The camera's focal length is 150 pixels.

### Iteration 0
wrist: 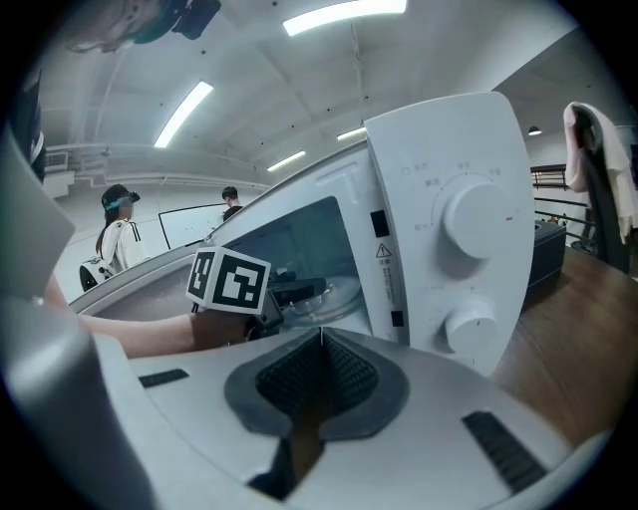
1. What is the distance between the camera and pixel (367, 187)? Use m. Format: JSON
{"estimate_m": 0.116}

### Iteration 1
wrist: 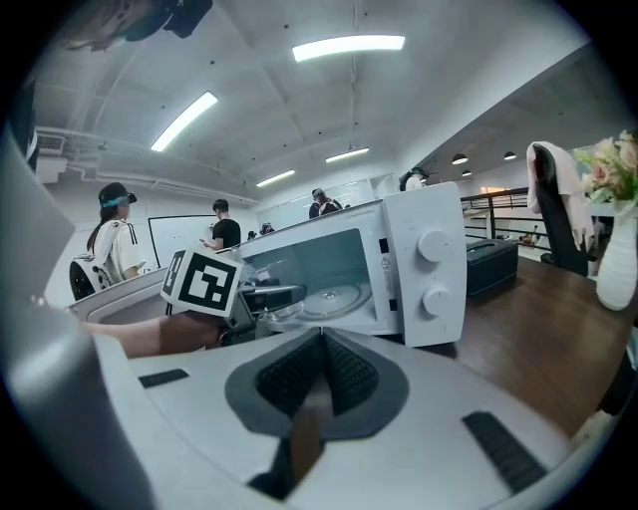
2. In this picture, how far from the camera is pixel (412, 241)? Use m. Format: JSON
{"estimate_m": 0.178}
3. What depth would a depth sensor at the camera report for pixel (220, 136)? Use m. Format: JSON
{"estimate_m": 2.589}
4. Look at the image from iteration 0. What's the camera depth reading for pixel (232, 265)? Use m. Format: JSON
{"estimate_m": 0.153}
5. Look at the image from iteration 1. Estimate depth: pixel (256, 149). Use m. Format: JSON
{"estimate_m": 3.620}
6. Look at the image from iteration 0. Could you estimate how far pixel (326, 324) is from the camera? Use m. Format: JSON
{"estimate_m": 0.239}
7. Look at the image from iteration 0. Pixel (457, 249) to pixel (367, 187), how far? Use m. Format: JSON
{"estimate_m": 0.081}
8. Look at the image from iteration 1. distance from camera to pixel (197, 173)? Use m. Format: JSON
{"estimate_m": 3.018}
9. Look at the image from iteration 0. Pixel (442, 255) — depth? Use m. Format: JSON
{"estimate_m": 0.080}
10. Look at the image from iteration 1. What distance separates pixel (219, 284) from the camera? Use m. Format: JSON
{"estimate_m": 0.151}
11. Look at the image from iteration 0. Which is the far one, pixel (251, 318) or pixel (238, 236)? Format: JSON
{"estimate": "pixel (238, 236)"}
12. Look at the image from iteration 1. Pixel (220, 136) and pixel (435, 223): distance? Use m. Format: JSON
{"estimate_m": 4.422}
